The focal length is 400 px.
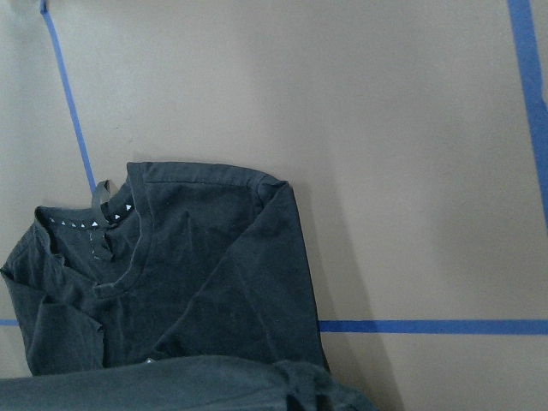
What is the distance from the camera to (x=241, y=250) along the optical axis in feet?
1.059

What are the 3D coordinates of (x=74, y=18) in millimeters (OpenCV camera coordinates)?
(-199, -184, 391)

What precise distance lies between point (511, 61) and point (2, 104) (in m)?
0.535

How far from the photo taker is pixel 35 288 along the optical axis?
0.506 metres

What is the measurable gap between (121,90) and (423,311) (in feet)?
1.064

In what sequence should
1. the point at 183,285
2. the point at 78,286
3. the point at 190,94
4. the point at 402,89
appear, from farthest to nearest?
the point at 78,286
the point at 183,285
the point at 190,94
the point at 402,89

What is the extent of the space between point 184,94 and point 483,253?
25.8 cm

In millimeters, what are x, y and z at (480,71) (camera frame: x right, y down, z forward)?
(118, -76, 227)

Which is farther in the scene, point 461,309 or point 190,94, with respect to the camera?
point 190,94

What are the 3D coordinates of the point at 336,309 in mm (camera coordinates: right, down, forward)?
(46, 80, 300)

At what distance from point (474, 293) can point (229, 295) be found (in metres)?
0.189

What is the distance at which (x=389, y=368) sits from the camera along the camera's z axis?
28.6 centimetres

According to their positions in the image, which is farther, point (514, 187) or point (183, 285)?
point (183, 285)

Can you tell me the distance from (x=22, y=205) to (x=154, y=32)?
30.4 centimetres

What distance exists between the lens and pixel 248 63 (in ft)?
0.992

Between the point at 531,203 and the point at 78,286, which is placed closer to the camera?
the point at 531,203

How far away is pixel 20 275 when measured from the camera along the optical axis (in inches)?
20.28

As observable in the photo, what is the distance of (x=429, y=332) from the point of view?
0.874ft

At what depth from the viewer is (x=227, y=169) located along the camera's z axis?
1.060 feet

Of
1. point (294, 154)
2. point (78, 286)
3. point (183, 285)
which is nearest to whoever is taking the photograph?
point (294, 154)

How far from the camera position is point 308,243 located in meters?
0.302

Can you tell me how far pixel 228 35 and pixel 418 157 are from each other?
17.2cm

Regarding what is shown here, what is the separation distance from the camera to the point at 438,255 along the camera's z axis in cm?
25.5
